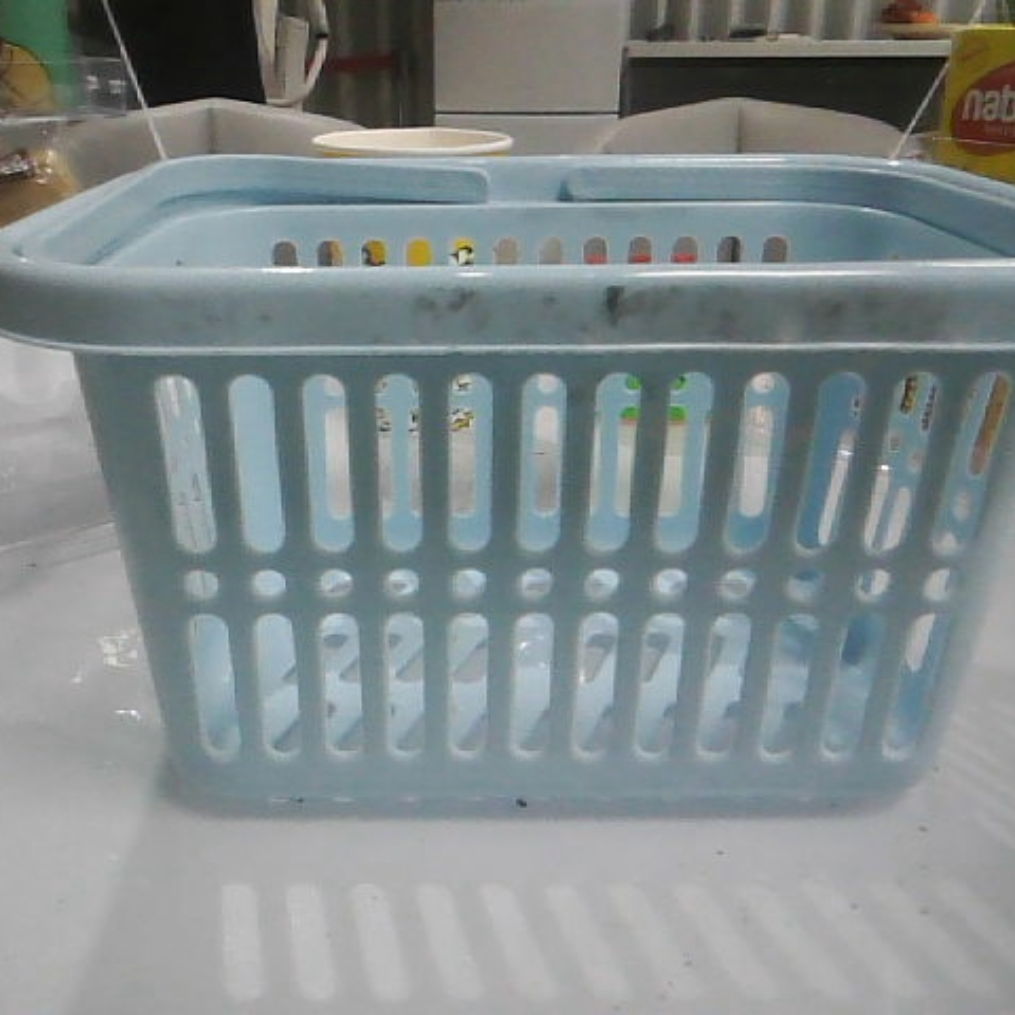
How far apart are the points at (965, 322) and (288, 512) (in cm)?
17.5
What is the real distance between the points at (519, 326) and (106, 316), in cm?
9.6
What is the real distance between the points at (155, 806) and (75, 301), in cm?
18.1
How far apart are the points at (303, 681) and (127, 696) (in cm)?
12.5
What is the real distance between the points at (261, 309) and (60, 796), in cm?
20.3
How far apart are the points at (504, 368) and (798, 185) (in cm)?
24.0
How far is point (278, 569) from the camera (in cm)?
29.2
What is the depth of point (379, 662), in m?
0.309
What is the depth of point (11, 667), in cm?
42.3
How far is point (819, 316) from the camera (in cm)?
24.1
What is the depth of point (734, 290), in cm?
23.8
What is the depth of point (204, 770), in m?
0.330
